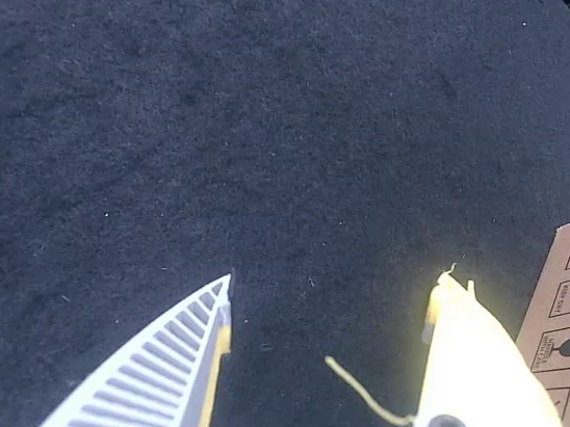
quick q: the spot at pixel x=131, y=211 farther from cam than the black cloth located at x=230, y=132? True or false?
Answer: False
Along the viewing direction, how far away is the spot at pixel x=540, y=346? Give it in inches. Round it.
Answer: About 8 inches
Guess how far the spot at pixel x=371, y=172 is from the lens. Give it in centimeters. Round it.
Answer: About 22 centimeters
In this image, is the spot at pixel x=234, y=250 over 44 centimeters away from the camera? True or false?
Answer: False
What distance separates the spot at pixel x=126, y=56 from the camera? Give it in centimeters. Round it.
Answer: About 19 centimeters
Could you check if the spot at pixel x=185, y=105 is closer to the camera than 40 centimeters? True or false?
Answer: True
